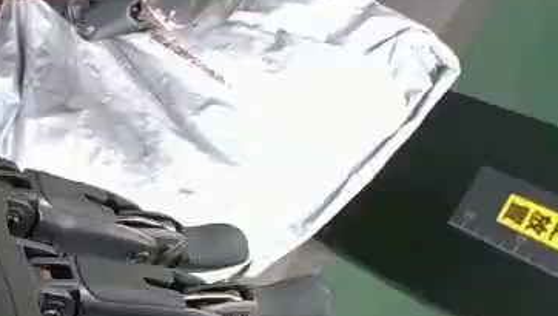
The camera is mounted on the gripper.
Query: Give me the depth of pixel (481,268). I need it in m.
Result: In camera coordinates, pixel (481,268) has a depth of 0.436 m.
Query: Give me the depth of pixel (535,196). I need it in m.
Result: In camera coordinates, pixel (535,196) has a depth of 0.439 m.
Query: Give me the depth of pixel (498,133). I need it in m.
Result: In camera coordinates, pixel (498,133) has a depth of 0.473 m.
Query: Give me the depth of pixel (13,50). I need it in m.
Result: In camera coordinates, pixel (13,50) has a depth of 0.287 m.
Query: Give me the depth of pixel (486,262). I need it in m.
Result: In camera coordinates, pixel (486,262) has a depth of 0.436 m.
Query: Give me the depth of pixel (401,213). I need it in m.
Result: In camera coordinates, pixel (401,213) has a depth of 0.482 m.
